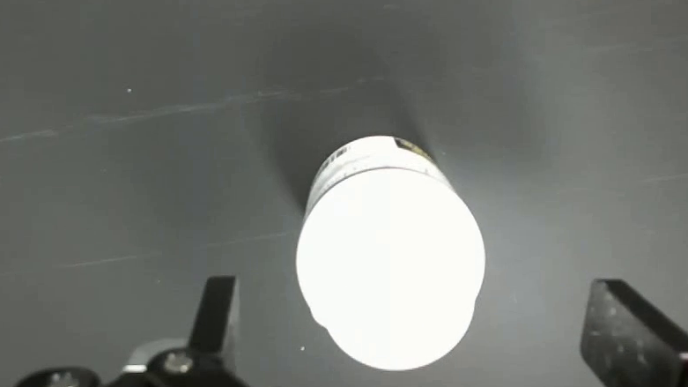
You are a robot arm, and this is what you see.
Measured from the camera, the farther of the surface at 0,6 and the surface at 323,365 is the surface at 323,365.
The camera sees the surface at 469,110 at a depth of 26.0 centimeters.
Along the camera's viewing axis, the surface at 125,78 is 25.5 centimeters out.
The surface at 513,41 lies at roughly 25.3 centimeters from the camera.
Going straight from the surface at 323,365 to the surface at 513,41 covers 15.7 centimeters.
